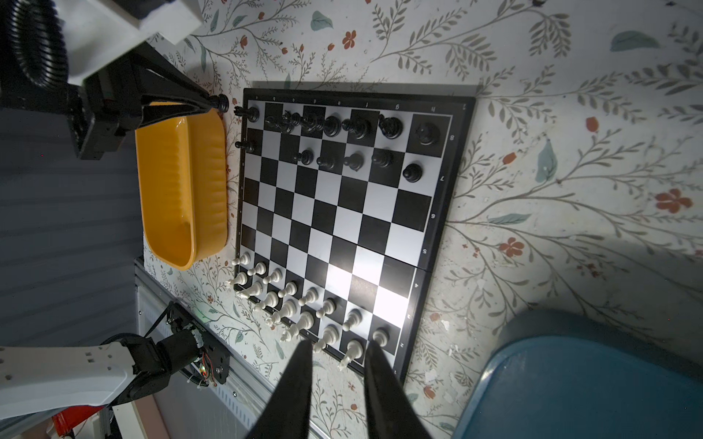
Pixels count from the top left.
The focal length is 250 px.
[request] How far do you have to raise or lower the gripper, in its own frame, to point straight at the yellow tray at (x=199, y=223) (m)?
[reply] down by 0.084
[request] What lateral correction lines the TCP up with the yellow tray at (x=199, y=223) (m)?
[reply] left by 0.199
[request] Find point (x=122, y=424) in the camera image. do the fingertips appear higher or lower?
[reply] Higher
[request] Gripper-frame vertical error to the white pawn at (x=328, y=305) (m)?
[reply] down by 0.131
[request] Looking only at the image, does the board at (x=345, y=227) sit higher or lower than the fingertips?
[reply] Higher
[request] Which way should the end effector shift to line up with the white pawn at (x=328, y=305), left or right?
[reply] left
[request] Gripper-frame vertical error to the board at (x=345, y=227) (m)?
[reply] down by 0.047
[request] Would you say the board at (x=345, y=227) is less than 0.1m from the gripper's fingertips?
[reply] Nope
